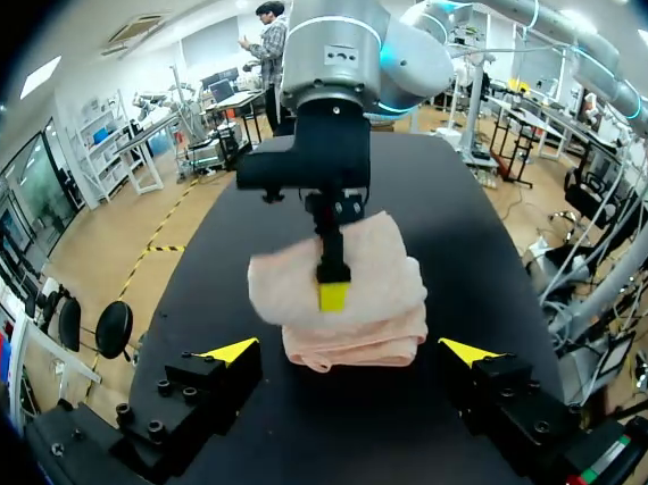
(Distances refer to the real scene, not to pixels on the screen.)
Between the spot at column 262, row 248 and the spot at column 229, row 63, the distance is 4.8 m.
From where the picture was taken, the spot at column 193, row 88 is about 2.2 m away.
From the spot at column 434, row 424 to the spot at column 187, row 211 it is 2.2 m.
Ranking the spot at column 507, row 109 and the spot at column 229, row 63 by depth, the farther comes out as the spot at column 229, row 63.
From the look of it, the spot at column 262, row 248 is 0.4 m from the camera.
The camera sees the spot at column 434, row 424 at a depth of 0.2 m.
